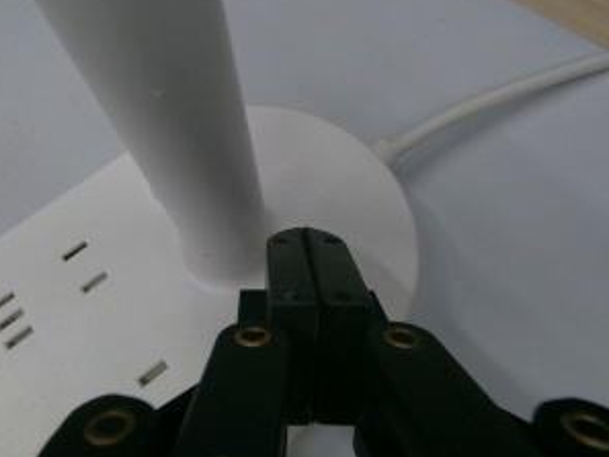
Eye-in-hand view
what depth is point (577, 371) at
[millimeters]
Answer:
Roughly 136 mm from the viewpoint.
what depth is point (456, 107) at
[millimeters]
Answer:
Roughly 173 mm from the viewpoint.
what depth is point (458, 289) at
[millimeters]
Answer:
Roughly 148 mm from the viewpoint.
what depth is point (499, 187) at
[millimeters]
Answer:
Roughly 165 mm from the viewpoint.
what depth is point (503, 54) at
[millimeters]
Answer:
Roughly 196 mm from the viewpoint.
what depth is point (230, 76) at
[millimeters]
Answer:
Roughly 69 mm from the viewpoint.
